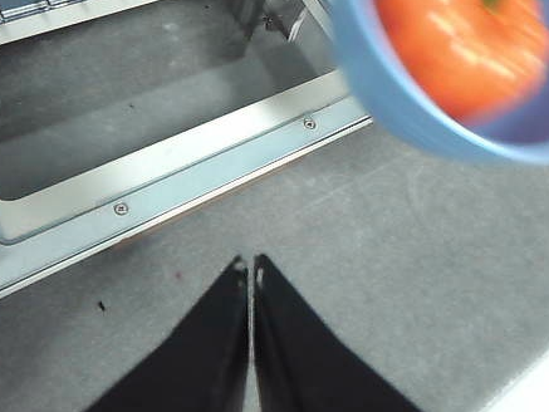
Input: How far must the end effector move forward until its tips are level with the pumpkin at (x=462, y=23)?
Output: 13.5 centimetres
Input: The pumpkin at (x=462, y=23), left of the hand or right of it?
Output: right
